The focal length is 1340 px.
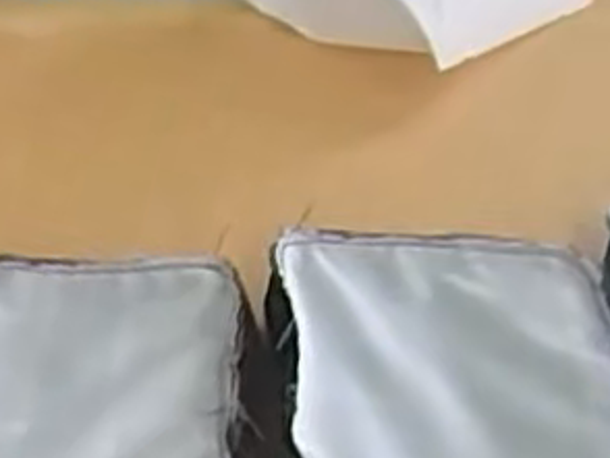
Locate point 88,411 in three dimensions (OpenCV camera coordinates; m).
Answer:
(-0.067, 0.056, 0.420)

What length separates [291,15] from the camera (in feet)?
1.832

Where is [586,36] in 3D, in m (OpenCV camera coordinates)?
(0.121, -0.083, 0.574)

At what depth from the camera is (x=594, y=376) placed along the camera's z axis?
424mm

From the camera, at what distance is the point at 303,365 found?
16.45 inches

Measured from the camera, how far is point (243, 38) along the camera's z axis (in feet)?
1.843

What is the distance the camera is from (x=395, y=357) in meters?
0.433

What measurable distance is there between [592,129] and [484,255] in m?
0.125

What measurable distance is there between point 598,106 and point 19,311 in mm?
258

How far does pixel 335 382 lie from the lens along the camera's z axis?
1.384ft

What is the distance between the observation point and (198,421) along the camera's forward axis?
1.349 ft

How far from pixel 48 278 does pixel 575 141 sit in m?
0.232

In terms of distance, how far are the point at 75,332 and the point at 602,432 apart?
170mm

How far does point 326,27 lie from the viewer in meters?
0.555

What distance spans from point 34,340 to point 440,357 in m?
0.131

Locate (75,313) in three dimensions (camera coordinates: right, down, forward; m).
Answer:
(-0.076, 0.028, 0.446)

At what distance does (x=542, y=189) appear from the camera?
550 millimetres

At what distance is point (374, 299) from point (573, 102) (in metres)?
0.163
